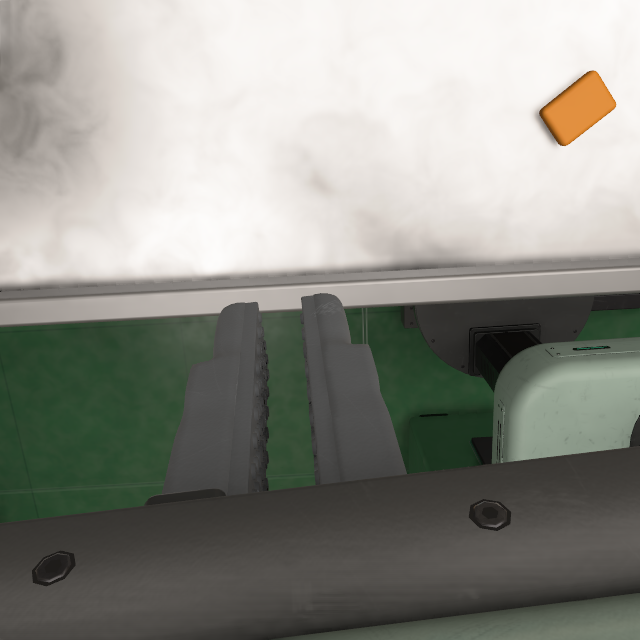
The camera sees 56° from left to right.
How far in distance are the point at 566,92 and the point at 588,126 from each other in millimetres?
45

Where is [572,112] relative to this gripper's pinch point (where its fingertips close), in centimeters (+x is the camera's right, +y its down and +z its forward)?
(28.3, -22.7, 48.5)

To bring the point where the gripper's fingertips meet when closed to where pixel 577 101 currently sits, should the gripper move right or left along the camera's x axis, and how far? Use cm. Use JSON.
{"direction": "right", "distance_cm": 28.7}

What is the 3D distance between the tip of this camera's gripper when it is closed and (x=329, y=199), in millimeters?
545

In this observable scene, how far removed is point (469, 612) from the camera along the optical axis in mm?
61

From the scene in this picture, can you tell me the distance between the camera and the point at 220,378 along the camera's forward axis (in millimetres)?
124

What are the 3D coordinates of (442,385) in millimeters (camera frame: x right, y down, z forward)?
(349, 186, 1708)

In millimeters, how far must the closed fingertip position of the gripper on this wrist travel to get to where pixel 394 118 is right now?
556

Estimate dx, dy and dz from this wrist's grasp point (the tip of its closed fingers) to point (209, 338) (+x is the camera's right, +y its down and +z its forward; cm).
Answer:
(-29.3, 4.8, 148.0)

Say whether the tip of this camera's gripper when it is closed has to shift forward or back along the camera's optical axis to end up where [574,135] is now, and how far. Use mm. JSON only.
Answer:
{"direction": "forward", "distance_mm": 493}

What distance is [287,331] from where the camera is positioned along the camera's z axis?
164.3 centimetres

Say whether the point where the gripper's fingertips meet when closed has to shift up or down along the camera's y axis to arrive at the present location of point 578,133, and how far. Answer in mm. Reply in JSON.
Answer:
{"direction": "up", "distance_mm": 207}

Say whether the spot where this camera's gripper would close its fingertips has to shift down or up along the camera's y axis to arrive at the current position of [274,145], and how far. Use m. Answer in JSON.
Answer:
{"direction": "up", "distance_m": 0.197}

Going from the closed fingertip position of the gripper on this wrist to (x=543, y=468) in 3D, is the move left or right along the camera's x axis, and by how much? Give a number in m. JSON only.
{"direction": "right", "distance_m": 0.038}

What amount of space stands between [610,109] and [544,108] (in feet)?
0.23

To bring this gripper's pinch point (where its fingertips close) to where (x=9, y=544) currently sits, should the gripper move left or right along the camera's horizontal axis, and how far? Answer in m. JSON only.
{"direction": "left", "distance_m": 0.028}

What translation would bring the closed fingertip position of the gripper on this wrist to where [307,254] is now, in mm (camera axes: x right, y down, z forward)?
(-5, -80, 546)

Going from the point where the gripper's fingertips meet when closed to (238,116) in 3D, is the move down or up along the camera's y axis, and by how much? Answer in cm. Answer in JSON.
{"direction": "up", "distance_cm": 22.6}

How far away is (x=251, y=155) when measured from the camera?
0.67 m

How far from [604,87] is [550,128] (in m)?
0.07
